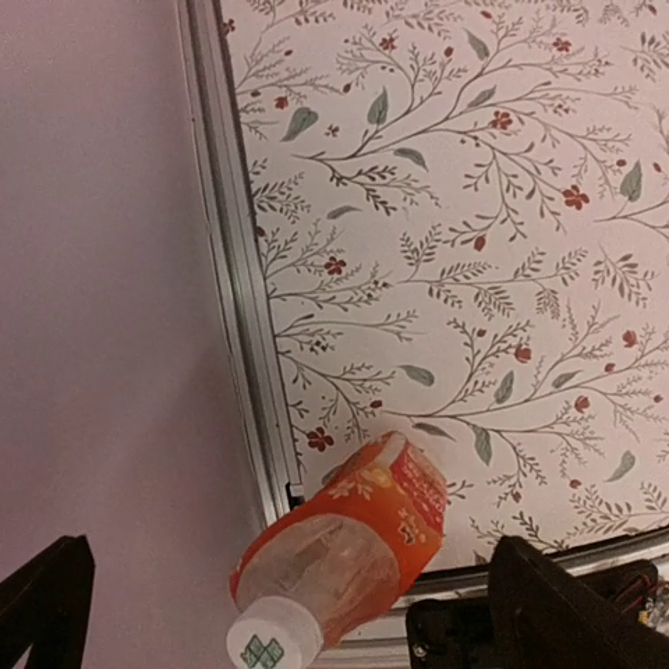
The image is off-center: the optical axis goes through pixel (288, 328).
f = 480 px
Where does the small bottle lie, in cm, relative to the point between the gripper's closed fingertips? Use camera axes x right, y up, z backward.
(1.8, -4.0, -7.6)

